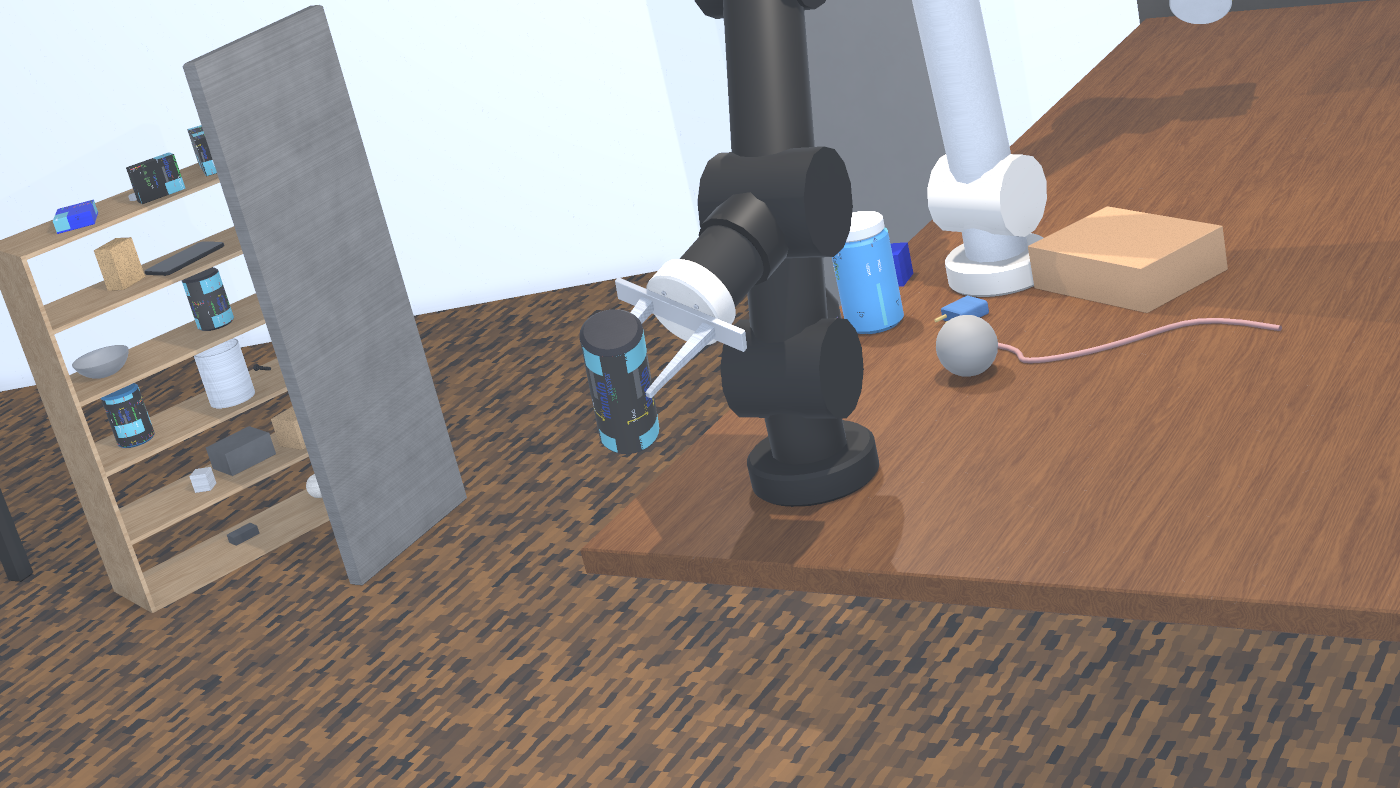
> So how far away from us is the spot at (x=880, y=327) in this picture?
2.33m
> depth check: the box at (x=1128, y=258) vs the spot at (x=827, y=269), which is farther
The spot at (x=827, y=269)
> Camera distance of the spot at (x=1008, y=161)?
2.32m
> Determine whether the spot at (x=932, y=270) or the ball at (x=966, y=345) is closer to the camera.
The ball at (x=966, y=345)
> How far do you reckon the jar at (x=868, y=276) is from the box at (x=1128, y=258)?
0.29m
